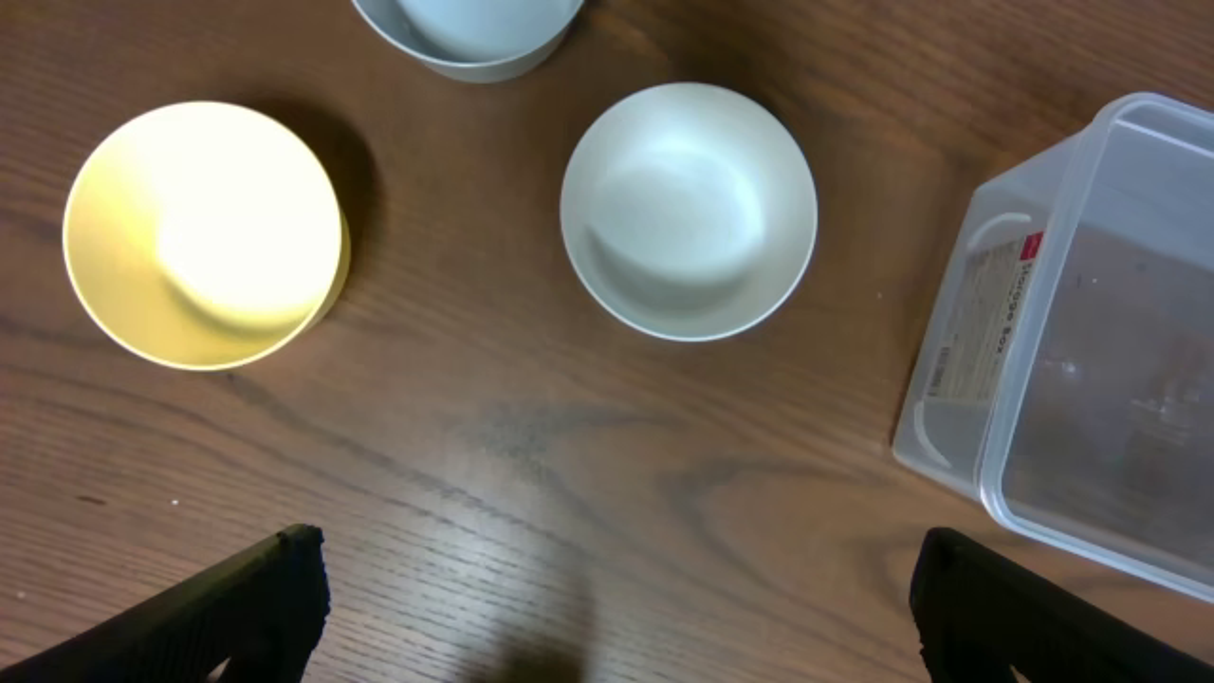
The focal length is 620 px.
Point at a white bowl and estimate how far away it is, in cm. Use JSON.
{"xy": [689, 198], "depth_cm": 32.7}
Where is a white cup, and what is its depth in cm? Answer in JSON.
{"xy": [482, 40], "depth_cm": 32.5}
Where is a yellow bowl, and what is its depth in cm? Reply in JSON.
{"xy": [203, 226], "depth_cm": 31.1}
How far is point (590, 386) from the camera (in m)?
0.325
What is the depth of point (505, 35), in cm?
32.6
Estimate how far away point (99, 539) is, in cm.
30.9
